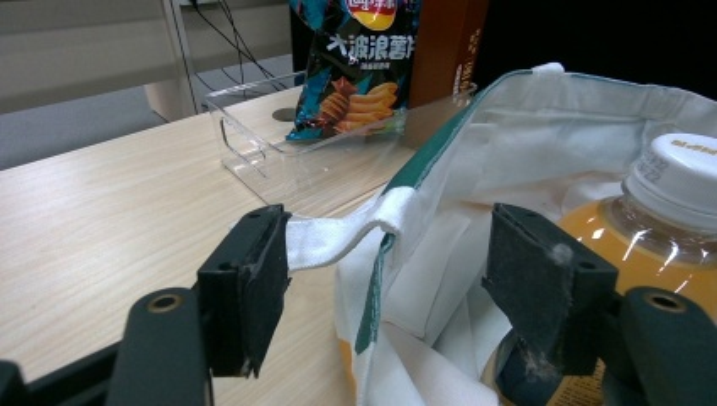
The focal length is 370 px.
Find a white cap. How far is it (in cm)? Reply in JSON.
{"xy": [670, 181], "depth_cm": 10.8}
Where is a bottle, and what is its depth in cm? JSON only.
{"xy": [648, 227], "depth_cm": 11.7}
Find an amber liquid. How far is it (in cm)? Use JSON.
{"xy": [660, 257], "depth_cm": 11.5}
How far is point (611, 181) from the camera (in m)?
0.28
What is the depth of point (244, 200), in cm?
35.6
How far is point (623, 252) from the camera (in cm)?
12.0
